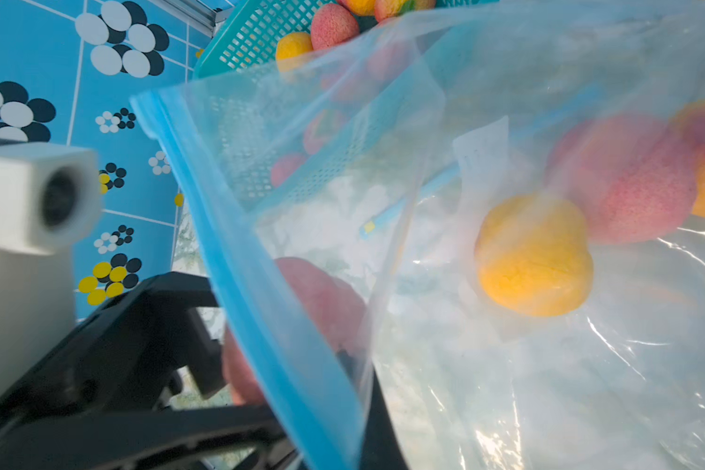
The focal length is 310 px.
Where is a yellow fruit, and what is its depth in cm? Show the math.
Pixel: (293, 46)
Edge pixels: (275, 54), (312, 46)
Span in pixels = √((312 - 275)² + (54 - 46)²) = 38 px
True span ≈ 5.2 cm
Depth = focal length × true span / span in pixels = 310 × 5.2 / 38 = 42.4 cm
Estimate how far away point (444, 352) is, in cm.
30.9
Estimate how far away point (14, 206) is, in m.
0.08
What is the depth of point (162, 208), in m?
0.65
